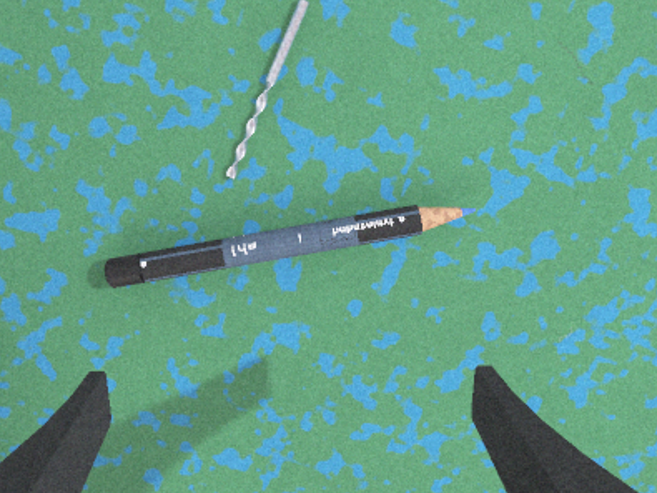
Up-down offset from the TCP line to the pen, per the wrist camera, in centimeters?
=> up 2.2 cm
would 2 cm of forward travel leave the gripper short of the pen
=> yes
The gripper needs to line up with the drill bit located at (270, 80); what side-to-side move does that take, in centimeters?
=> left 0.6 cm
